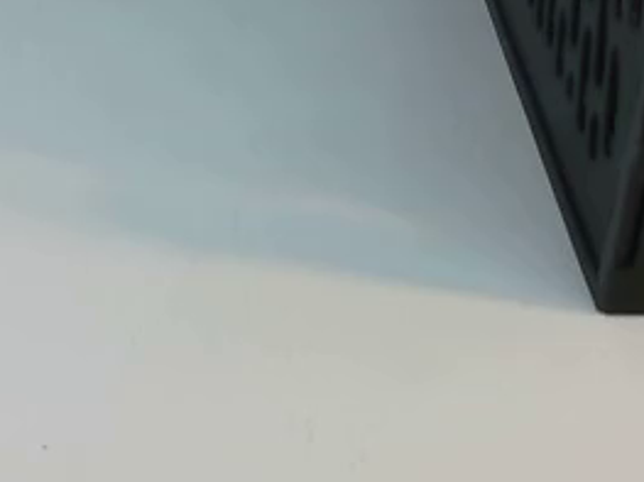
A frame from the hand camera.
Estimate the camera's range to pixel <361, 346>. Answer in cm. 38.6 centimeters
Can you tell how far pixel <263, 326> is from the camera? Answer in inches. 15.4 inches
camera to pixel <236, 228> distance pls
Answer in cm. 42.5 centimeters
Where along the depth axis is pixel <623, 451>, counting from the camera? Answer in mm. 360 millimeters
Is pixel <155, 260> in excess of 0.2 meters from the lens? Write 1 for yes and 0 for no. 1
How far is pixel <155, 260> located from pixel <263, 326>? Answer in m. 0.042 meters
